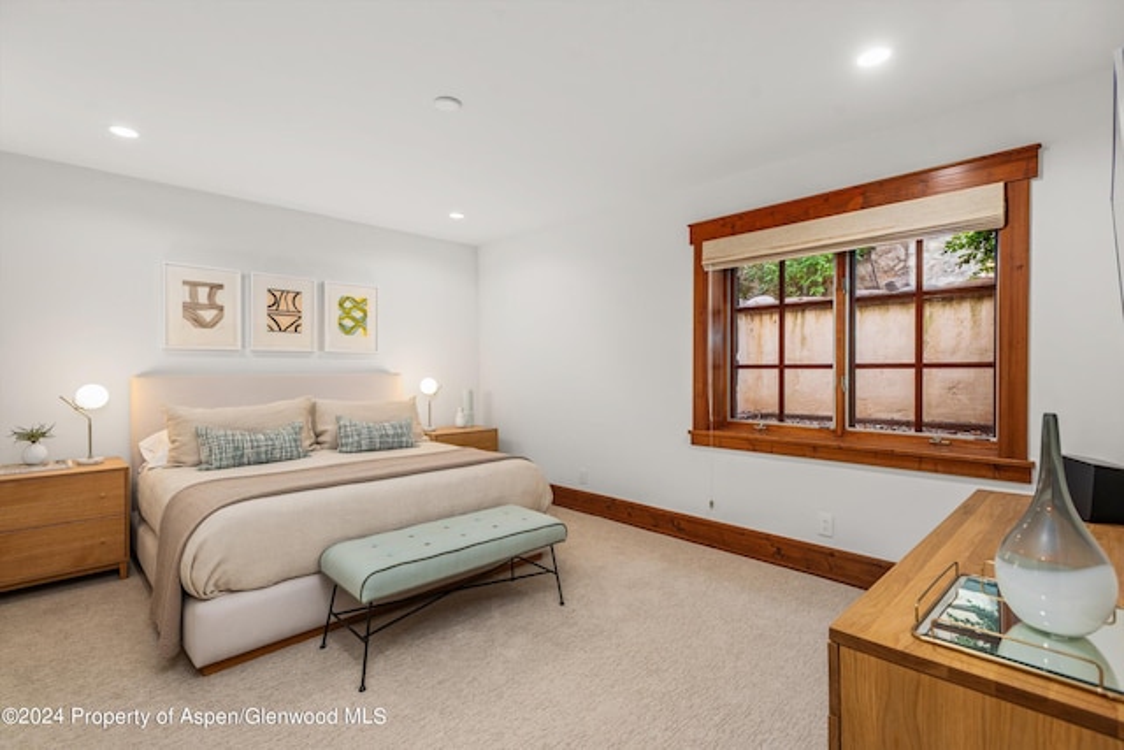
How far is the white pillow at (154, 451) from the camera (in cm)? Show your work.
Edges: (156, 431), (156, 468)
Actual size ~ 23.0 cm
Size in the image = 468 - 431 = 37 px
Focal length ~ 530 px
Depth = focal length * actual size / size in the image = 530 * 23.0 / 37 = 329.5 cm
